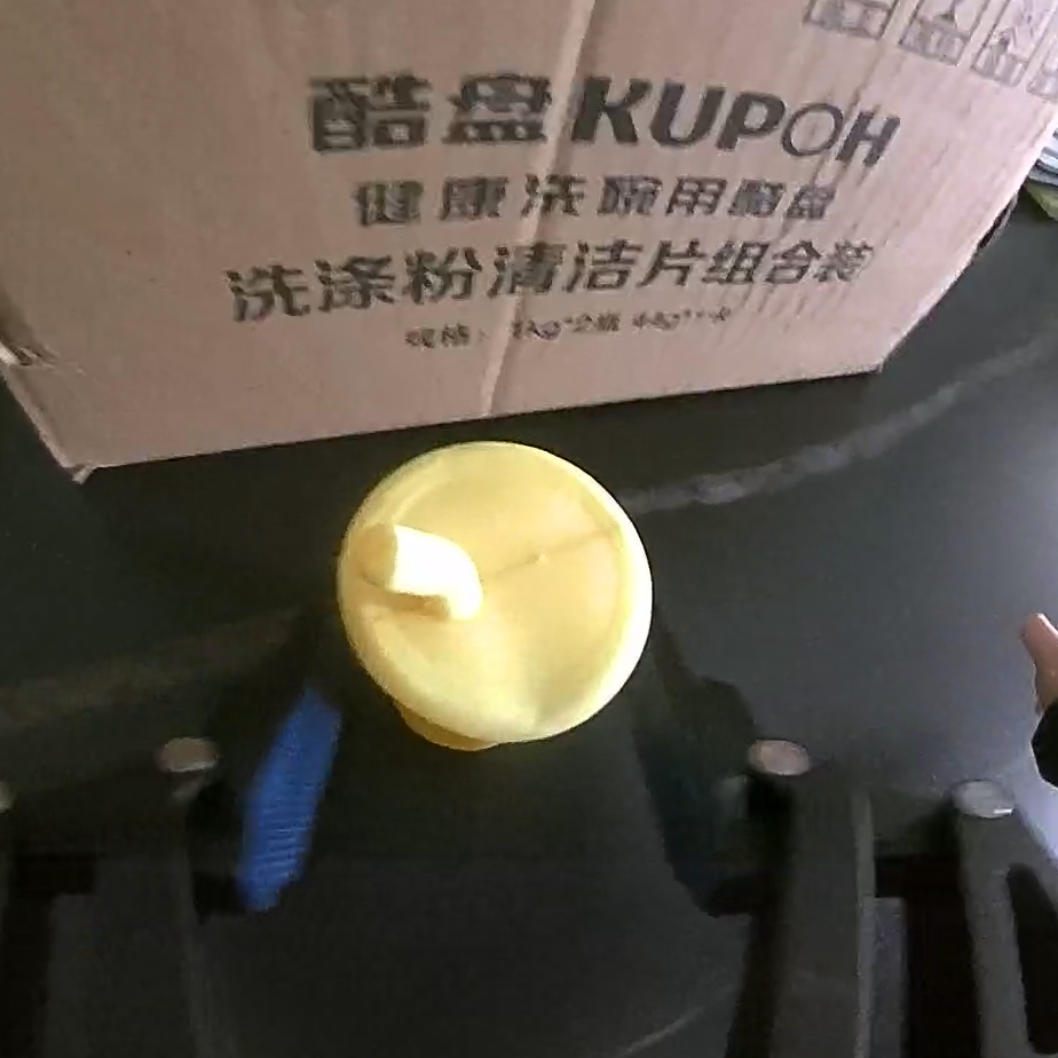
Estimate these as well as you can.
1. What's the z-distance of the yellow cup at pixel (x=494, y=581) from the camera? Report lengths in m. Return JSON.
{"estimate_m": 0.087}
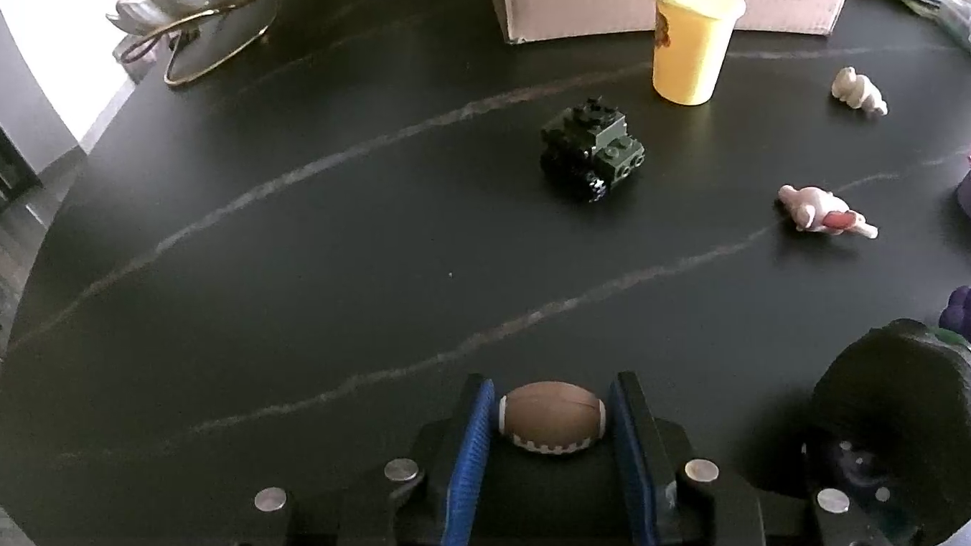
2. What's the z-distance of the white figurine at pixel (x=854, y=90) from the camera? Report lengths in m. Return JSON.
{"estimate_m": 0.188}
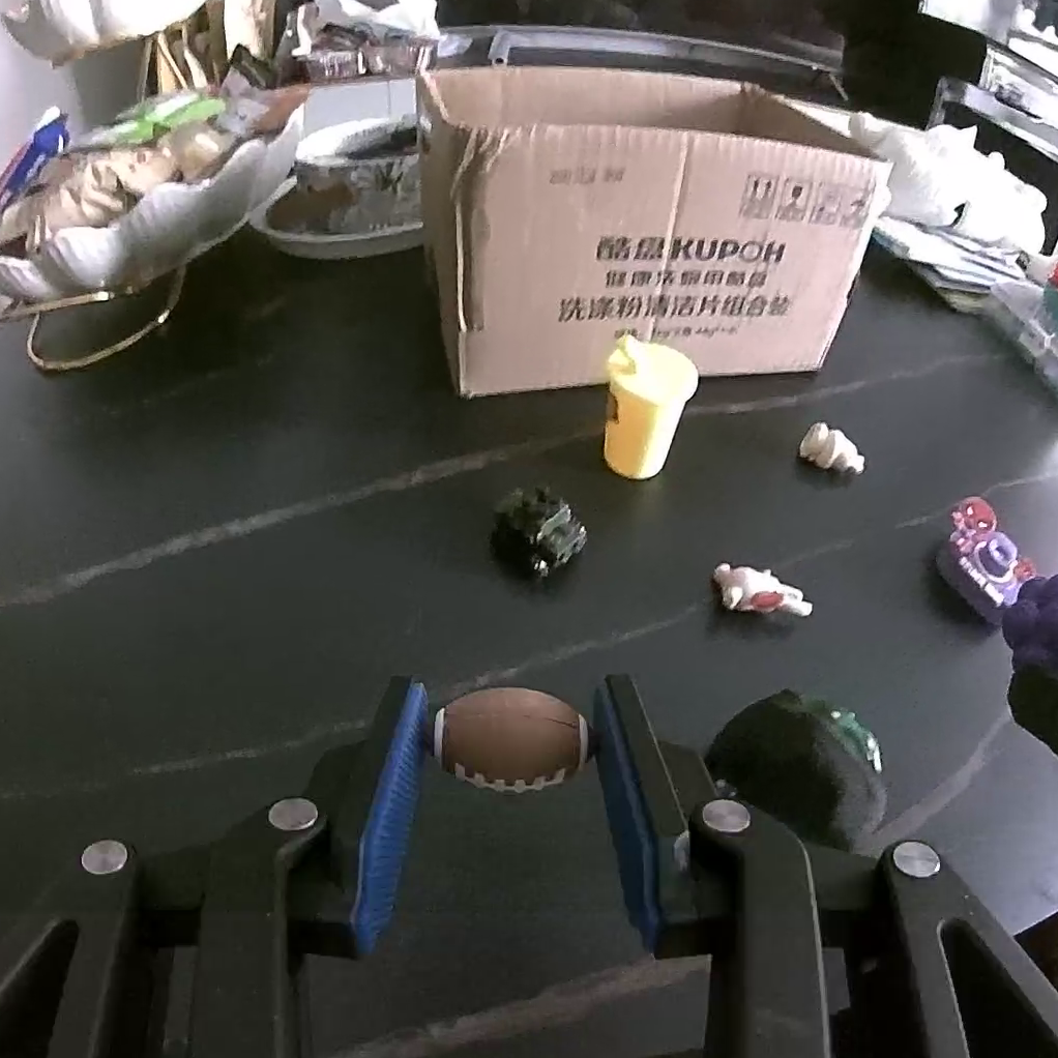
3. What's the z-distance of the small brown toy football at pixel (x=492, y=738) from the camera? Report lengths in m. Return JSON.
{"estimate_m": 0.109}
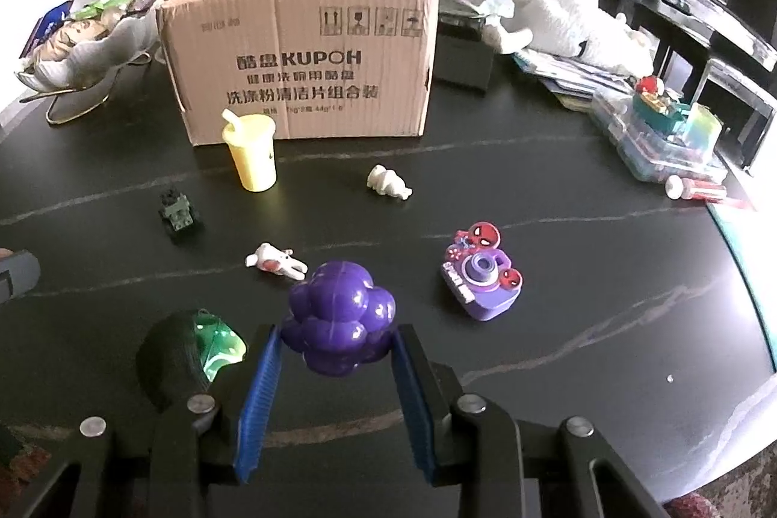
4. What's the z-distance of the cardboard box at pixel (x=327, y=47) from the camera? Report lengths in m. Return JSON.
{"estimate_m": 0.272}
